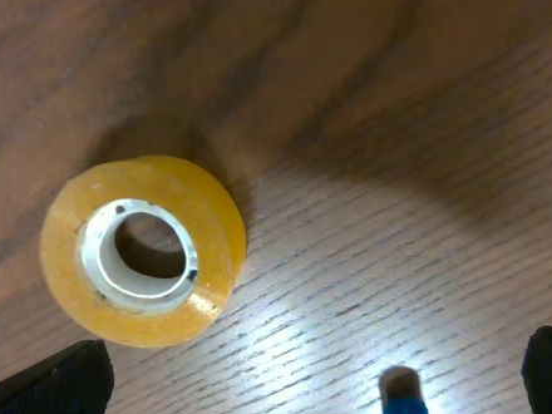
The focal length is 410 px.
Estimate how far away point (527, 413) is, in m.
0.14
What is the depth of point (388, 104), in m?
0.11
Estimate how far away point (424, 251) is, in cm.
12.4
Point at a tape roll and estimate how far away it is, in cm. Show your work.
Pixel: (147, 311)
Endpoints: (50, 208), (232, 287)
Apparent span = sqrt((232 - 50)**2 + (287 - 208)**2) = 198 px
Physical span ~ 5.4 cm
Depth = focal length * physical span / apparent span = 410 * 5.4 / 198 = 11.2 cm
